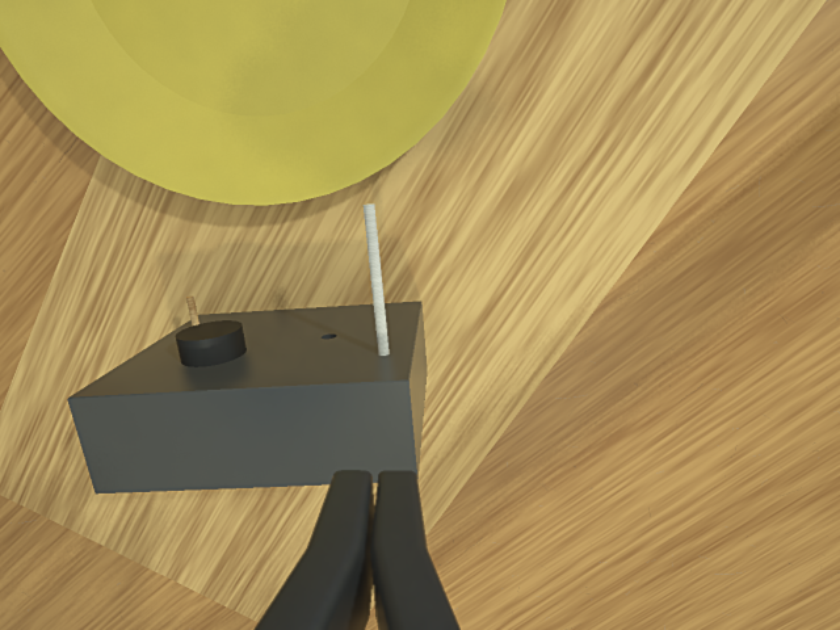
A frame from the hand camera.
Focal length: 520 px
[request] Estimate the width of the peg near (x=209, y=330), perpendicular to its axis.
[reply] 3 cm
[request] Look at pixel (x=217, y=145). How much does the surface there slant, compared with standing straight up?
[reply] 69°
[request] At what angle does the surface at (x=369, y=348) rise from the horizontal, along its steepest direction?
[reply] 90°
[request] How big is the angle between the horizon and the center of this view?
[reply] 73°
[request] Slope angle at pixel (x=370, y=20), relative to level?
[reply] 0°
